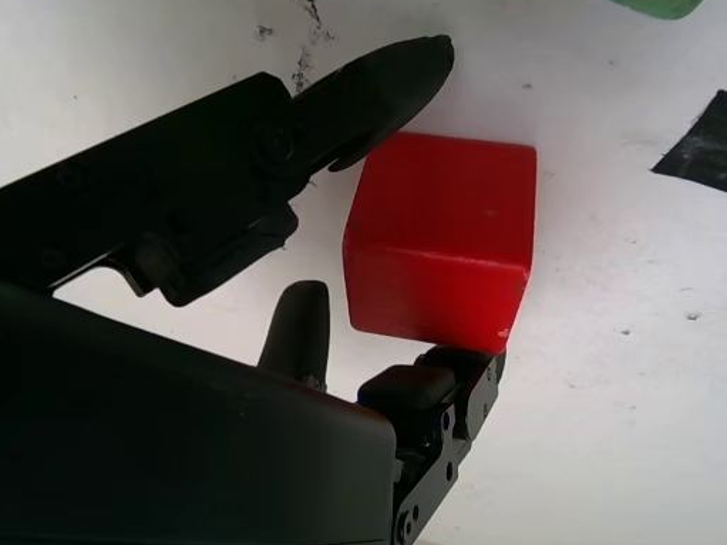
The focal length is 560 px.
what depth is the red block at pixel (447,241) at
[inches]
5.7in.
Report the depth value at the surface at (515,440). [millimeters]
359mm.
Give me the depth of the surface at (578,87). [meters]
0.152m.
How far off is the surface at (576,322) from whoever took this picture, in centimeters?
24.0cm.
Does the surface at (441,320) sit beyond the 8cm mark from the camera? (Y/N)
Y.
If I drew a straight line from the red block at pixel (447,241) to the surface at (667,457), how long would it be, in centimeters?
26.5cm.
